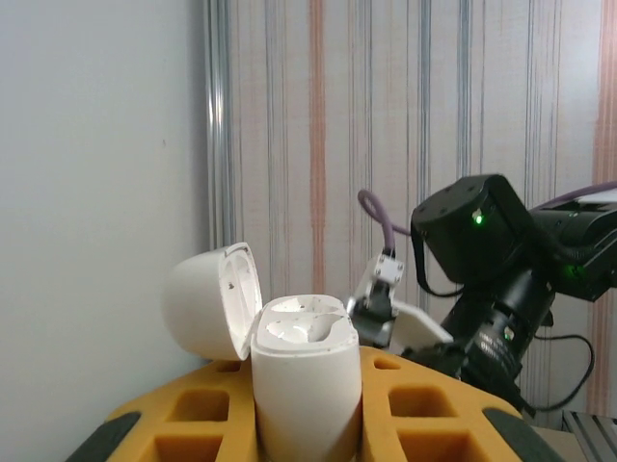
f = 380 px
The photo places the point at column 570, row 112 at a depth of 657 millimeters.
Relative to the camera, the point at column 382, row 265 sits at a depth of 267 millimeters.
The photo places the point at column 598, row 325 at a depth of 662 millimeters.
Along the camera's viewing axis, the point at column 514, row 125 is 691 millimeters out.
In terms of distance to the camera, between the point at column 220, row 381 and the point at column 587, row 71 the larger belongs to the point at column 587, row 71.
The real-world distance between the point at column 598, row 325 and the point at column 570, row 112 is approximately 381 millimeters.
The 3D distance between the point at column 220, row 381 and the point at column 382, row 265 comes to 206 millimeters.
From the point at column 514, row 125 to the point at column 587, row 71 it is 136 millimeters.
